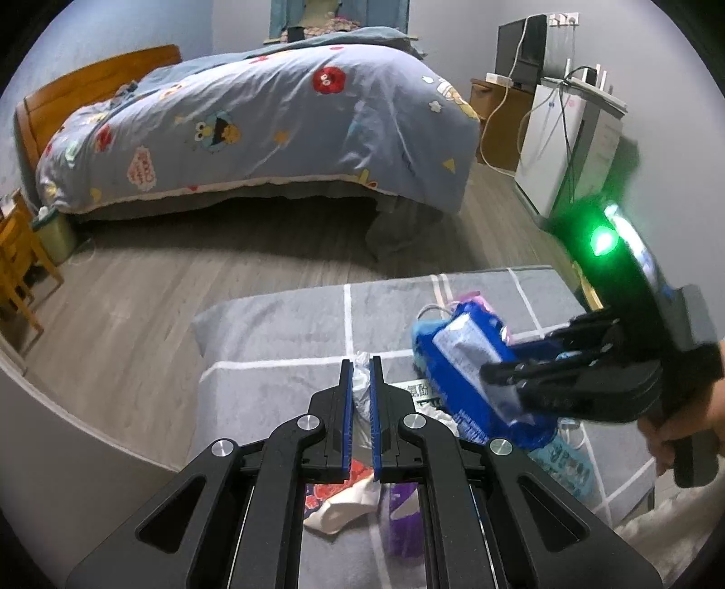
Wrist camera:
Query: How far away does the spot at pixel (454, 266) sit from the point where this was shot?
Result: The distance from the camera to the spot at pixel (454, 266) is 29 inches.
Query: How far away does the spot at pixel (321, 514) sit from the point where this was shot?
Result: The distance from the camera to the spot at pixel (321, 514) is 6 inches.
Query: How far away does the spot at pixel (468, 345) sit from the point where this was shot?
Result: The distance from the camera to the spot at pixel (468, 345) is 8 inches.
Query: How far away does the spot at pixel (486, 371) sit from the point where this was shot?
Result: The distance from the camera to the spot at pixel (486, 371) is 8 inches.
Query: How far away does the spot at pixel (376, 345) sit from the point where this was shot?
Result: The distance from the camera to the spot at pixel (376, 345) is 12 inches.
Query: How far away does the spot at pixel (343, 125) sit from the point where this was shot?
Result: The distance from the camera to the spot at pixel (343, 125) is 21 inches.
